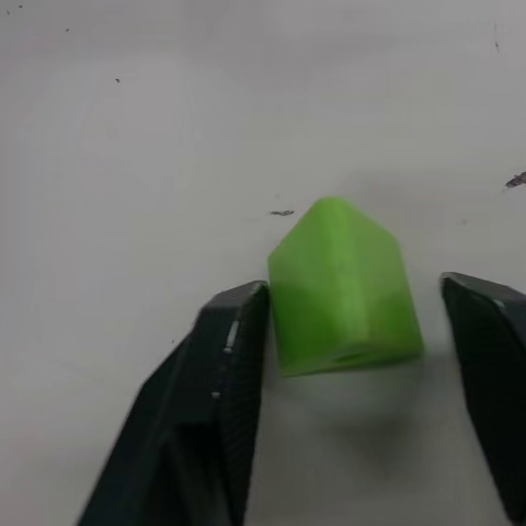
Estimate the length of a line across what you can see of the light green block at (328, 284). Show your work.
Real span ≈ 3.0 cm
Edge pixels: (271, 291), (406, 275)
Span in pixels = √((406 - 271)² + (291 - 275)²) = 136 px
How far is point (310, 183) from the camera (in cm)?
11.3
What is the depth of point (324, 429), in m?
0.089
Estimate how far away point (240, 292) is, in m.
0.089
